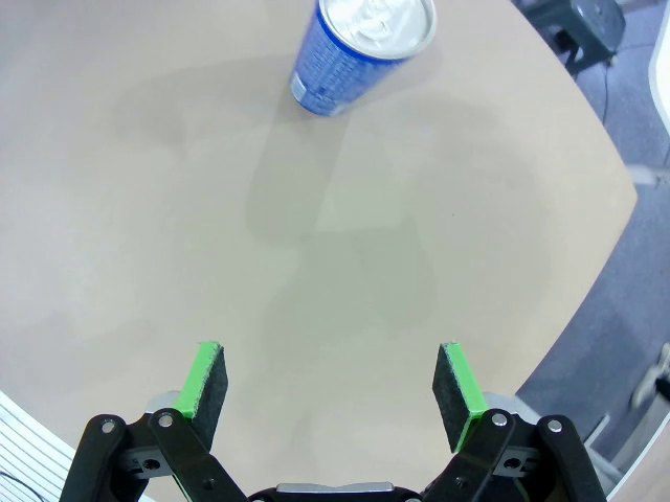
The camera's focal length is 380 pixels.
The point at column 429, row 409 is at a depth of 33 cm.
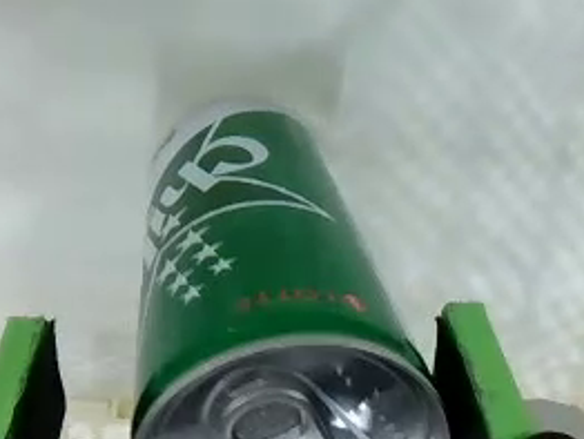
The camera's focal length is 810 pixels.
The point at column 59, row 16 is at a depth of 22 cm.
